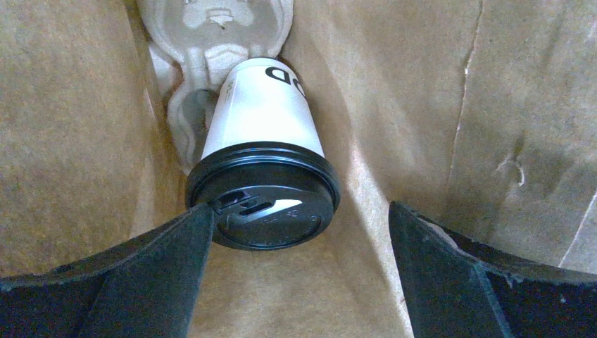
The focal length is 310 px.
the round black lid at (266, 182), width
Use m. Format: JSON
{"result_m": 0.079}
